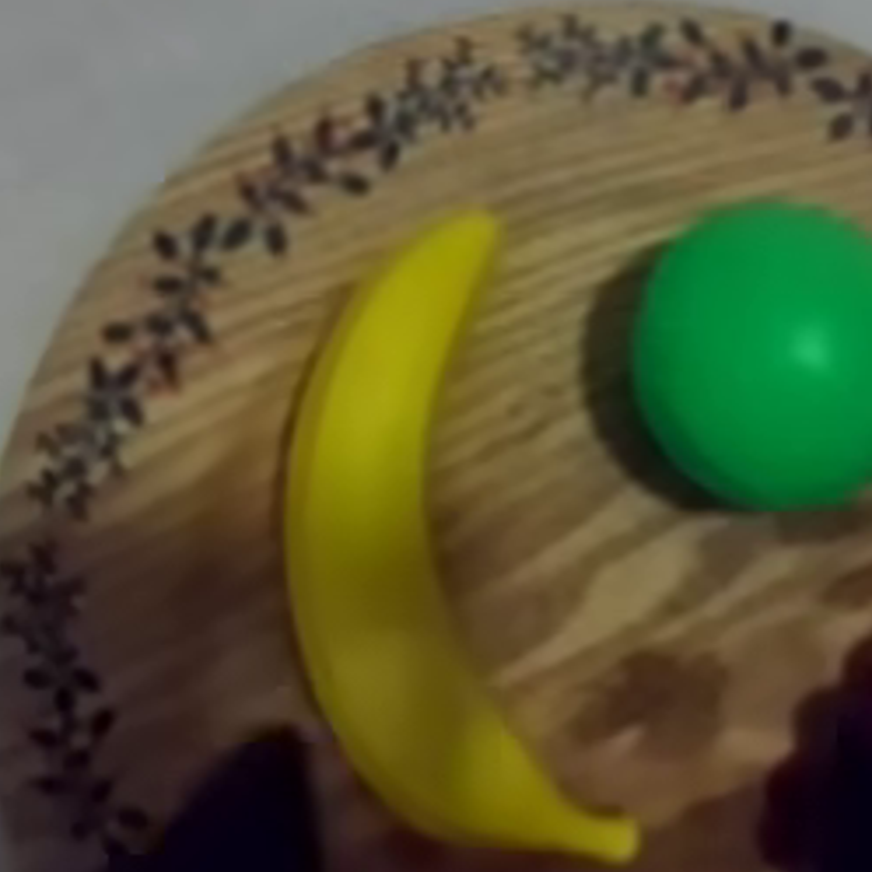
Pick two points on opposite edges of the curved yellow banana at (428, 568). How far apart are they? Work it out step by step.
Physical size ≈ 13.3 cm
Opposite edges: (362, 281), (493, 844)
Size in the image = √((493 - 362)² + (844 - 281)²) = 578 px
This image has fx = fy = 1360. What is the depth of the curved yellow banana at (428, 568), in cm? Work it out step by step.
Distance = focal length · physical size / size in the image = 1360 · 13.3 / 578 = 31.3 cm
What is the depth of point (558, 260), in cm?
33.8
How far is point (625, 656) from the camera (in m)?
0.33
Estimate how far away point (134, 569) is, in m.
0.32
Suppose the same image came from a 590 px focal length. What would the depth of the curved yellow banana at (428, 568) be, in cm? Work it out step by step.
Distance = focal length · physical size / size in the image = 590 · 13.3 / 578 = 13.6 cm
